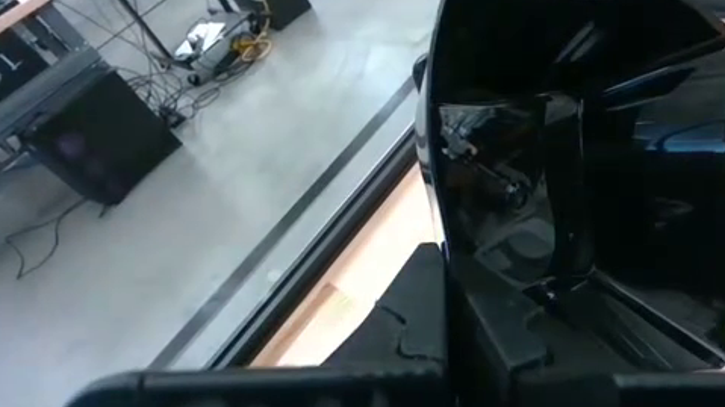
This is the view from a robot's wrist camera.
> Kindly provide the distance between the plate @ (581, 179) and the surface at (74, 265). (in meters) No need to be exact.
2.59 m.
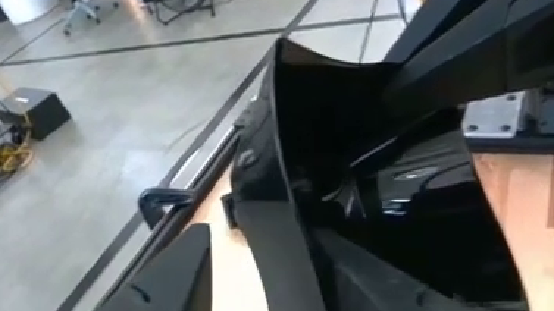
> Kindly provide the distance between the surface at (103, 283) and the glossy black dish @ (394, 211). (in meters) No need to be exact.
1.83 m.
